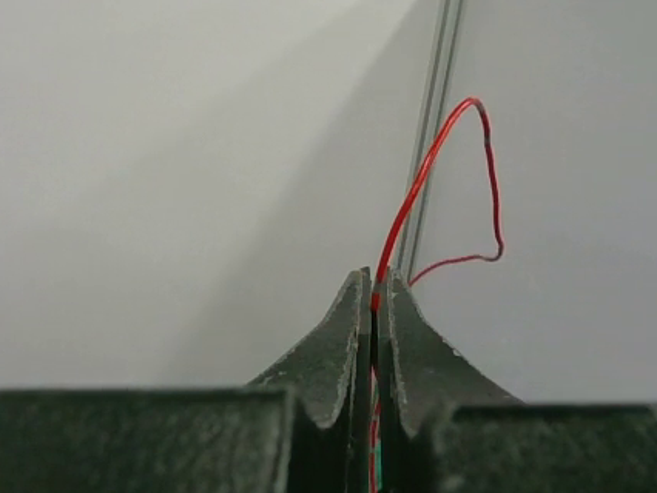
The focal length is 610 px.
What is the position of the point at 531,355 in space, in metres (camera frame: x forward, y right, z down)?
(0.885, 0.301, 0.162)

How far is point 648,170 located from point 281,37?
49.1 cm

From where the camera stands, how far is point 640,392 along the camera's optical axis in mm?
765

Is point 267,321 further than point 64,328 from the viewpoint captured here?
Yes

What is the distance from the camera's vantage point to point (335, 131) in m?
0.861

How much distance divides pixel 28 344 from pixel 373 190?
513 millimetres

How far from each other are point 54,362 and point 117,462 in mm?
762

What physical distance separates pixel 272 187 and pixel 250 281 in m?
0.137

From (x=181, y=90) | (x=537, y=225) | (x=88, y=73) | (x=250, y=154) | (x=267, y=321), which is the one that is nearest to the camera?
(x=88, y=73)

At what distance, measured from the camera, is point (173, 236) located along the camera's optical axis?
0.760 metres

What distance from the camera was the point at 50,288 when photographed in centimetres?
68.9

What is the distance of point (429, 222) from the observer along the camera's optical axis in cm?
100.4

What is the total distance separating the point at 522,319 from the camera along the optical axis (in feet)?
2.920

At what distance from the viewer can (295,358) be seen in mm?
94

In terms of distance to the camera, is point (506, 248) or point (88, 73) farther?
point (506, 248)

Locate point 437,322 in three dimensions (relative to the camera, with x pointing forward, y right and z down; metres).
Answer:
(1.018, 0.184, 0.128)

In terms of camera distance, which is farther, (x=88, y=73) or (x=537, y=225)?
(x=537, y=225)

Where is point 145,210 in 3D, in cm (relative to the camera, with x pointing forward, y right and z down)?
(72.5, -21.2, -4.3)

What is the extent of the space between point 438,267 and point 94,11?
2.071ft

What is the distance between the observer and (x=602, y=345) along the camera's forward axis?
0.799 meters

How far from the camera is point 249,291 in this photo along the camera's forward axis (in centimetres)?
86.8

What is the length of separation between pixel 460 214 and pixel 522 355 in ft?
0.773

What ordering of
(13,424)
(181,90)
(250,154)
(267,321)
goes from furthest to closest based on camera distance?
(267,321)
(250,154)
(181,90)
(13,424)
